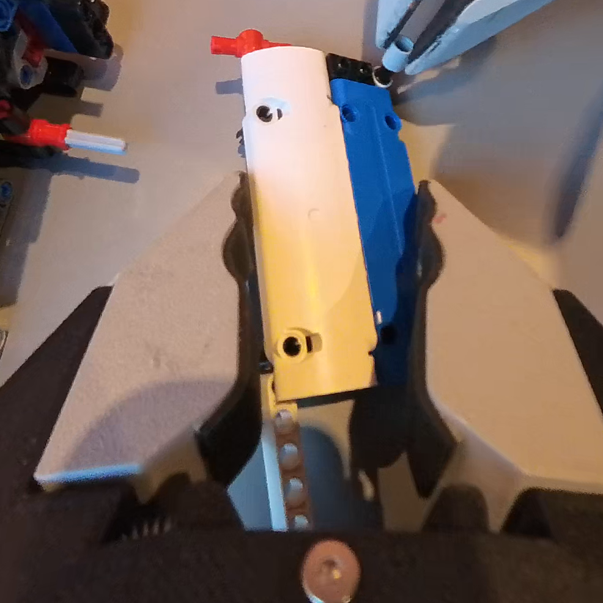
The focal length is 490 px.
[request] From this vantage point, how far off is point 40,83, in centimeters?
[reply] The depth is 14.9 centimeters.
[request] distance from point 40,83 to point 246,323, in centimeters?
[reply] About 11.6 centimeters, straight-line.
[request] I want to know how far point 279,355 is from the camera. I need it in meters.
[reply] Roughly 0.123 meters from the viewpoint.
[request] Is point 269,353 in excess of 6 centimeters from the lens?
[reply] Yes.
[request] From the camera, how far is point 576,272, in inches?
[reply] Maybe 5.9 inches.
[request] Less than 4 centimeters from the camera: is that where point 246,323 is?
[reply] No.
